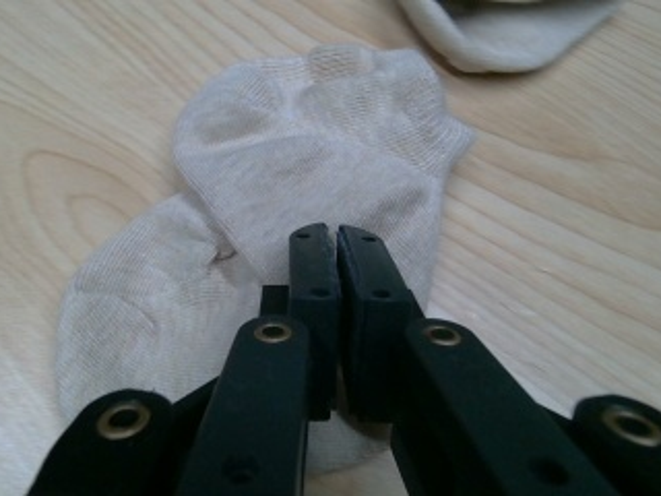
Point to a beige knitted cloth sock. It may not be in the frame, in which case answer "unknown". -> (312,156)
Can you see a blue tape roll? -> no
Tell me the distance from the viewpoint to the spot at (284,298). Use m. -> roughly 0.085 metres
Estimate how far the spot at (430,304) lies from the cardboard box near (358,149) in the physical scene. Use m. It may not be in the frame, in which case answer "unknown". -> unknown
Of the two, the spot at (211,52) and the spot at (515,284), which one is farther back? -> the spot at (211,52)
